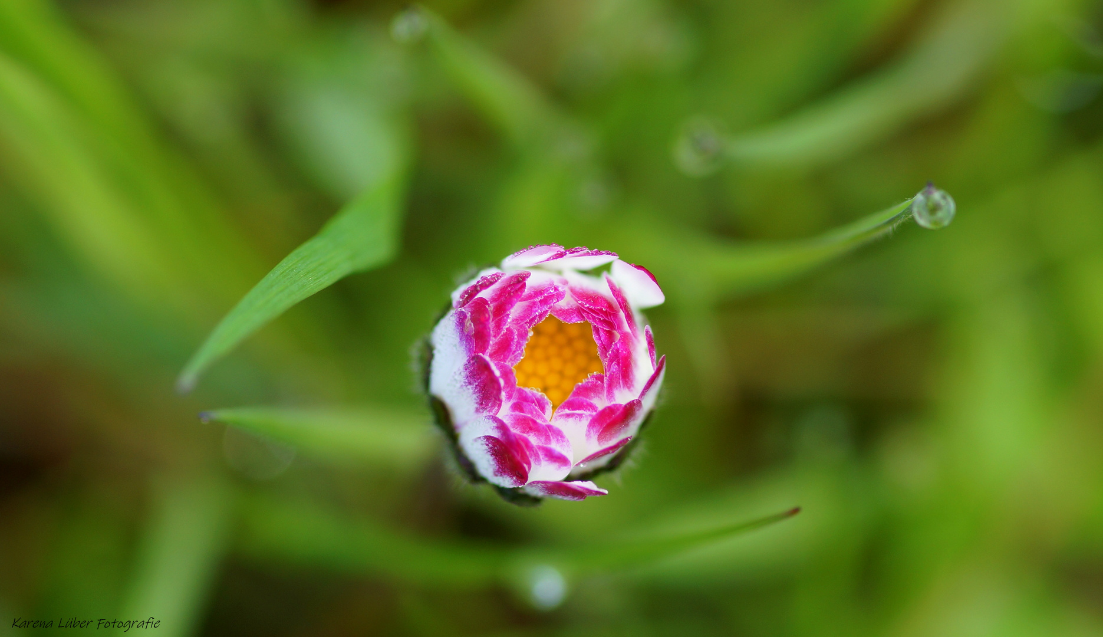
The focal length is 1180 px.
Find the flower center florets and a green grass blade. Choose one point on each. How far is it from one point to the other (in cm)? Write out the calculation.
Flower center florets: pixel (558, 358), depth ≈ 5.6 cm
Green grass blade: pixel (744, 260), depth ≈ 7.1 cm
Offset across the image ≈ 1.2 cm
Depth offset = 7.1 - 5.6 = 1.5 cm
Straight-line distance = √(offset across the image² + depth offset²) = √(1.2² + 1.5²) = 1.9 cm
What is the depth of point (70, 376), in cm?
8.6
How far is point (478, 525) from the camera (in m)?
0.091
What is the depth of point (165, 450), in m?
0.087
